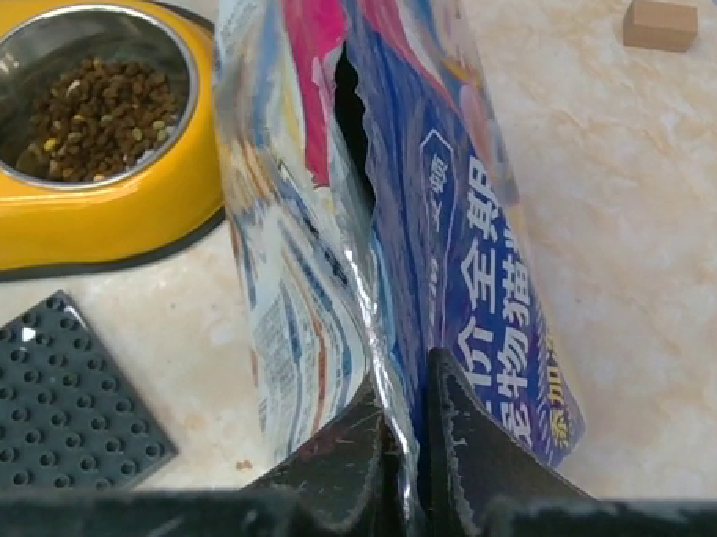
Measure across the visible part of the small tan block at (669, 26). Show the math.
Real size: about 5.5 cm
Endpoints: (623, 21), (696, 30)
Apparent size = sqrt((696 - 623)^2 + (30 - 21)^2) = 74 px
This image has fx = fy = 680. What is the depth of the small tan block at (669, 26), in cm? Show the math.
Distance = focal length * real size / apparent size = 680 * 5.5 / 74 = 50.5 cm
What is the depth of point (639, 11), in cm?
51.1
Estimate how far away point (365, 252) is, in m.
0.121
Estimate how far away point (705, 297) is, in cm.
46.0
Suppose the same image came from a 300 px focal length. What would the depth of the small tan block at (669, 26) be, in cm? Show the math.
Distance = focal length * real size / apparent size = 300 * 5.5 / 74 = 22.3 cm
